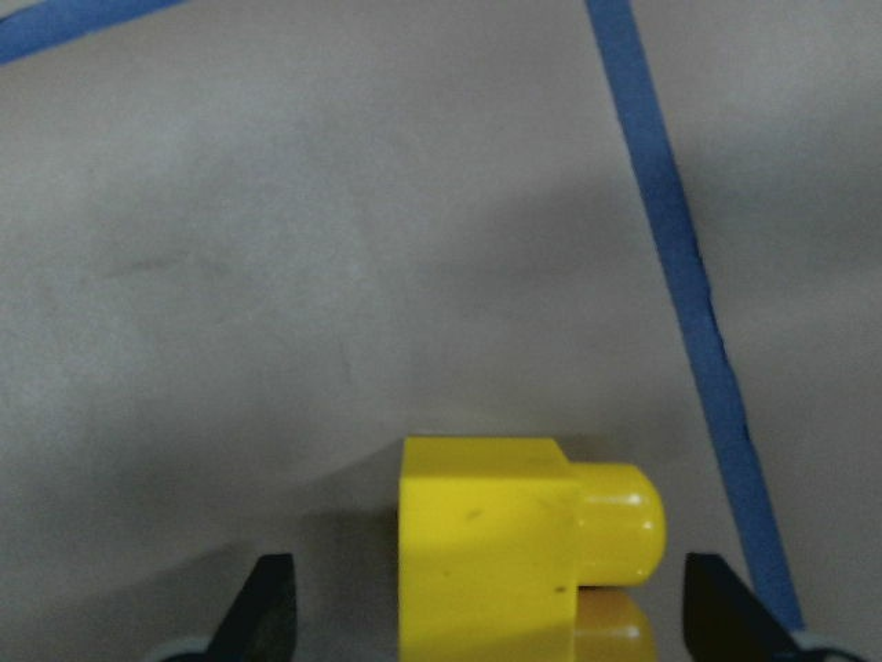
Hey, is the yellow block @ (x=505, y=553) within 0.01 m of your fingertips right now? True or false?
false

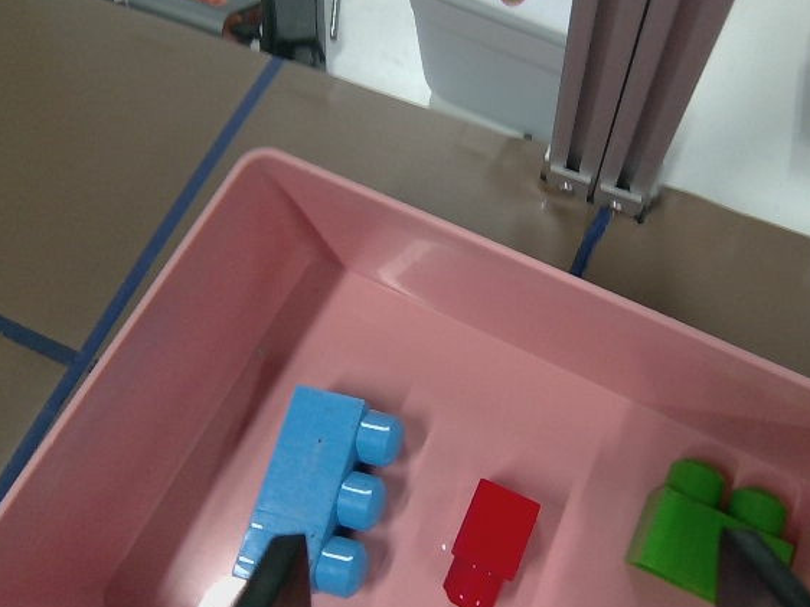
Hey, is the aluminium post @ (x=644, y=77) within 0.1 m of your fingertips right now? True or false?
false

